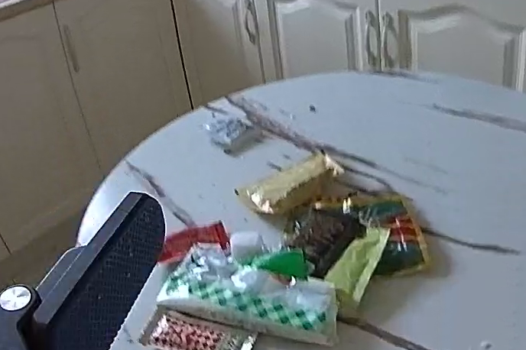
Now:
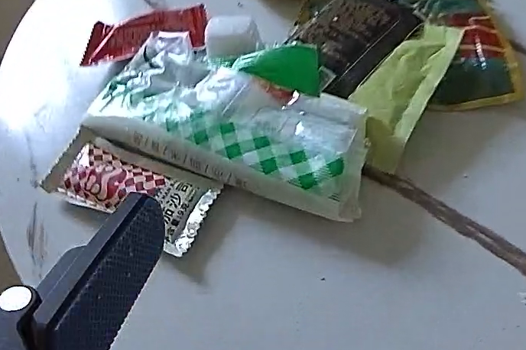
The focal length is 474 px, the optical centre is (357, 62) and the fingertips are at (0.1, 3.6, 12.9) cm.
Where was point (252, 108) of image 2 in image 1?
[270, 289]
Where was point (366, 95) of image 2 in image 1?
[334, 276]
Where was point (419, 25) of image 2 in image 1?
[363, 229]
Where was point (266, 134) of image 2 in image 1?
[280, 303]
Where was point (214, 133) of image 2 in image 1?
[250, 304]
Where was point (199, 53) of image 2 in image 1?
[227, 256]
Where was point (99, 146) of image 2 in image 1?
[172, 316]
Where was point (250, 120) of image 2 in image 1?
[270, 296]
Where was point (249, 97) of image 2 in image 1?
[267, 283]
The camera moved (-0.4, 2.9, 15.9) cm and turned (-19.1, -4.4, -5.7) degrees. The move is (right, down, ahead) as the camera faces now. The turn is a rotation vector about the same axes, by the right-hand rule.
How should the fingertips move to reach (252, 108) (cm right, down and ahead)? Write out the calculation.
Match in image 1: (270, 289)
Lens distortion: too large to triangulate
Estimated depth ~ 20.2 cm
Right of the camera = (x - centre x) * depth / focal length = (252 - 357) * 20.2 / 474 = -4.5 cm
Down from the camera = (y - centre y) * depth / focal length = (108 - 62) * 20.2 / 474 = 2.0 cm
From the fingertips = (right, down, depth) - fingertips = (-4.5, 2.0, 20.2) - (0.1, 3.6, 12.9) = (-4.6, -1.6, 7.3) cm
Between the fingers? no
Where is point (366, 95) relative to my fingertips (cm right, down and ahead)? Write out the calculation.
Match in image 1: (334, 276)
Lens distortion: too large to triangulate
Estimated depth ~ 21.0 cm
Right of the camera = (x - centre x) * depth / focal length = (366 - 357) * 21.0 / 474 = 0.4 cm
Down from the camera = (y - centre y) * depth / focal length = (95 - 62) * 21.0 / 474 = 1.5 cm
From the fingertips = (right, down, depth) - fingertips = (0.4, 1.5, 21.0) - (0.1, 3.6, 12.9) = (0.3, -2.1, 8.1) cm
Between the fingers? no
